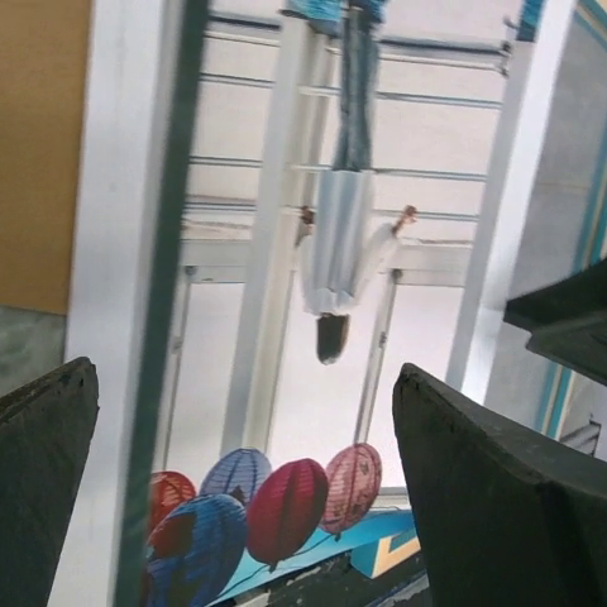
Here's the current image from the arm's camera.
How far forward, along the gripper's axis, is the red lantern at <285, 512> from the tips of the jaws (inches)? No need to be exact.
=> Around 1 inch to go.
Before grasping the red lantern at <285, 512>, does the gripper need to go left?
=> No.
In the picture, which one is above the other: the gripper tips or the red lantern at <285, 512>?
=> The gripper tips appear above the red lantern at <285, 512> in the picture.
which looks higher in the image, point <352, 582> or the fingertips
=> The fingertips are higher in the image.
